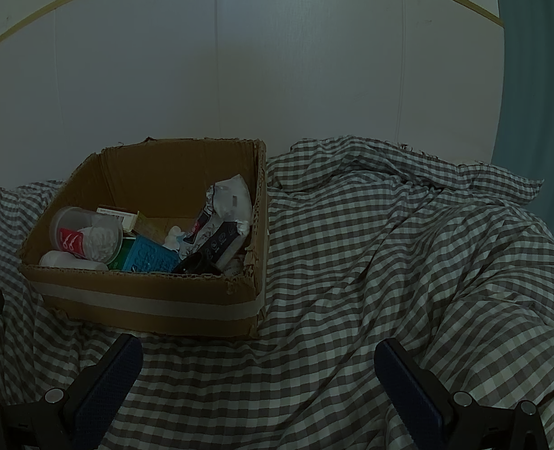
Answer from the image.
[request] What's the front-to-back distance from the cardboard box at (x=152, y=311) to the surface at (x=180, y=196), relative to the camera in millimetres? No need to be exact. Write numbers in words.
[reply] One hundred seventy-two millimetres
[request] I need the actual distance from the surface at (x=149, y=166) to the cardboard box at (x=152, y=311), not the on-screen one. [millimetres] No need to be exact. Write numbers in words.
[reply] Two hundred thirty-six millimetres
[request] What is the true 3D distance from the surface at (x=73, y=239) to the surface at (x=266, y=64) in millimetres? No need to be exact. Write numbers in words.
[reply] Four hundred nineteen millimetres
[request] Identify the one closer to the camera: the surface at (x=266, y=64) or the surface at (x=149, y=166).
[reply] The surface at (x=149, y=166)
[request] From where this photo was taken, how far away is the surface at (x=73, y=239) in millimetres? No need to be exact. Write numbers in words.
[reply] Two hundred fifty-two millimetres
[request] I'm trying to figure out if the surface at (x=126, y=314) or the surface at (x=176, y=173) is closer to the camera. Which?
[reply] The surface at (x=126, y=314)
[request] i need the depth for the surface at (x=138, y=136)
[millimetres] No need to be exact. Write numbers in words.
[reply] Four hundred eighty-two millimetres
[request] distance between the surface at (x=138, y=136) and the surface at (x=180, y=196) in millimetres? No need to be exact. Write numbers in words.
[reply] One hundred ninety-four millimetres
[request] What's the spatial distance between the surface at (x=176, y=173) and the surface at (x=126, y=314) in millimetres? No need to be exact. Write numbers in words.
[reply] Two hundred twenty-four millimetres
